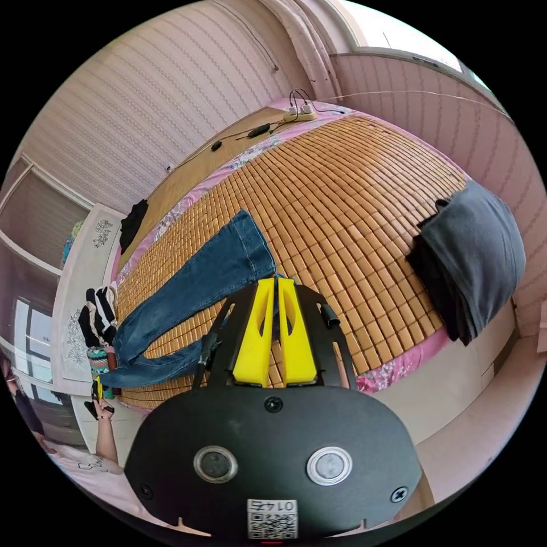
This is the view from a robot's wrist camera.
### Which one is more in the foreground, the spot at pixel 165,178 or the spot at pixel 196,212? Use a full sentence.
Comparing the spot at pixel 165,178 with the spot at pixel 196,212, the nearer to the camera is the spot at pixel 196,212.

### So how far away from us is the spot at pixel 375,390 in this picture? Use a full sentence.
Seen from the camera, the spot at pixel 375,390 lies at a depth of 9.7 in.

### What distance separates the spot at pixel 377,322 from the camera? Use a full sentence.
The estimated depth of the spot at pixel 377,322 from the camera is 10.6 in.

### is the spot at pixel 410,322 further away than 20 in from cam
no

